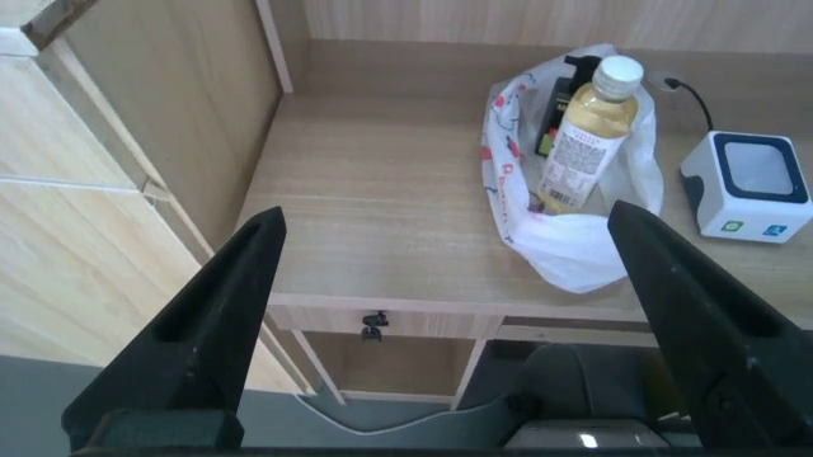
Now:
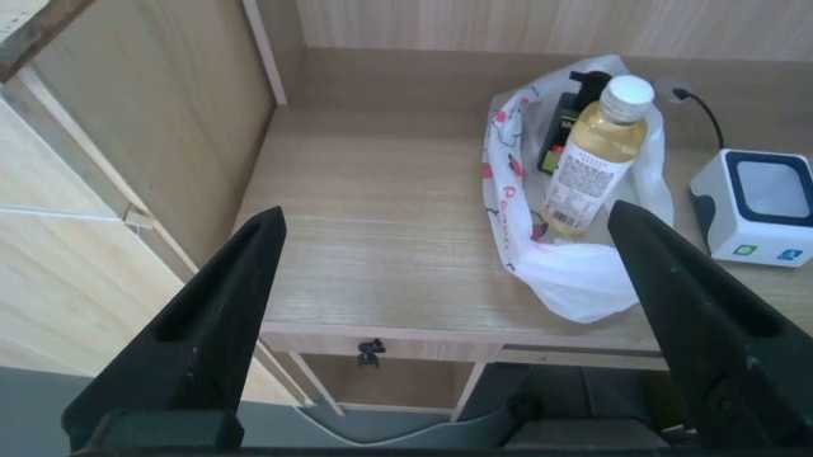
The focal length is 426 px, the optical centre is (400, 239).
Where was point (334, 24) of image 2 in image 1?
[338, 17]
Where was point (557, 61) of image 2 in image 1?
[553, 52]
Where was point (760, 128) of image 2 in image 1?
[748, 115]
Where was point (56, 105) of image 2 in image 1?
[85, 76]
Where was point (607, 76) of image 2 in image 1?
[600, 59]
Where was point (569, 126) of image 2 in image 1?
[564, 108]
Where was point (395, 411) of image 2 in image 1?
[396, 401]
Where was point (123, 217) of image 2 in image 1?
[142, 189]
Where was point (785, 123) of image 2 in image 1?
[773, 111]
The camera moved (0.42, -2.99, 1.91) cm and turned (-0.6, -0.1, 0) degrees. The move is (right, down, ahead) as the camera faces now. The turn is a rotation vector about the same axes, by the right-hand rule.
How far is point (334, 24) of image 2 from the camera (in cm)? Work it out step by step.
In image 1: (338, 17)
Lens distortion: small
Without the rotation = (338, 17) rotated by (0.6, 0.1, 0) degrees = (338, 11)
Disparity in y = 11 - 24 = -13 px
Pixels from centre = 11 - 239 = -228 px
Depth = (focal length * move down - pixels from centre * move ahead) / disparity = (426 * (-2.99) - (-228) * 1.91) / (-13) = (-1273.74 - (-435.48)) / (-13) = -838.26 / (-13) = 64.5 cm
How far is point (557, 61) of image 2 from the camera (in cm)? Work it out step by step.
In image 1: (553, 52)
Lens distortion: small
Without the rotation = (553, 52) rotated by (0.6, 0.1, 0) degrees = (555, 47)
Disparity in y = 47 - 61 = -14 px
Pixels from centre = 47 - 239 = -192 px
Depth = (focal length * move down - pixels from centre * move ahead) / disparity = (426 * (-2.99) - (-192) * 1.91) / (-14) = (-1273.74 - (-366.72)) / (-14) = -907.02 / (-14) = 64.8 cm
